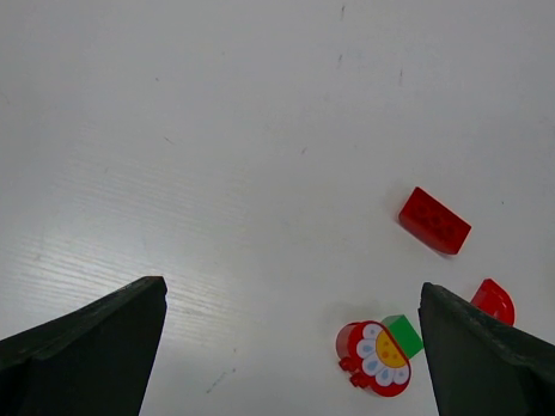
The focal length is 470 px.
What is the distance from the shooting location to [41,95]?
39.5 centimetres

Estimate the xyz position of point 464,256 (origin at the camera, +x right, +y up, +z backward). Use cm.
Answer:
(17.5, -4.5, -42.7)

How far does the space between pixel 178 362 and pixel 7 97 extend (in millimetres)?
249

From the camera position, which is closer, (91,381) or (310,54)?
(91,381)

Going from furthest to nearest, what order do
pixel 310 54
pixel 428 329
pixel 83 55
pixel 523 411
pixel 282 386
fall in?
pixel 310 54, pixel 83 55, pixel 282 386, pixel 428 329, pixel 523 411

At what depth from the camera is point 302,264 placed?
39.7cm

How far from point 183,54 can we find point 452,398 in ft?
1.269

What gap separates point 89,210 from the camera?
1.238 feet

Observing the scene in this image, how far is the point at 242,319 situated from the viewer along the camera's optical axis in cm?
37.6

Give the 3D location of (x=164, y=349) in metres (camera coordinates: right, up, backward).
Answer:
(-0.087, -0.109, -0.360)

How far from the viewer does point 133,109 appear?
1.331 ft

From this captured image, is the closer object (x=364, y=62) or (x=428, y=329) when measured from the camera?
(x=428, y=329)

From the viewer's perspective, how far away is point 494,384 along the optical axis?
3.30 inches

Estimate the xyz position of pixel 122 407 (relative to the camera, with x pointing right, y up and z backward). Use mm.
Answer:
(-39, -50, -118)

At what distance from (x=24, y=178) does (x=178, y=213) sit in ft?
0.389

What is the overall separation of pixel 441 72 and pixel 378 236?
19.0cm

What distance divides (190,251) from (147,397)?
115 mm

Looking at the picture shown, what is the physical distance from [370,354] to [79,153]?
28.0 cm

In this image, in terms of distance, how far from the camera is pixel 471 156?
457mm

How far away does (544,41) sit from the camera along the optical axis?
0.515 metres

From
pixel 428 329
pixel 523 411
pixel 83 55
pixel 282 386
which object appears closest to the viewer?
pixel 523 411

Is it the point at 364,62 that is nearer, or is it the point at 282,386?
the point at 282,386

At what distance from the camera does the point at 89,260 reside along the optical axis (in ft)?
1.207
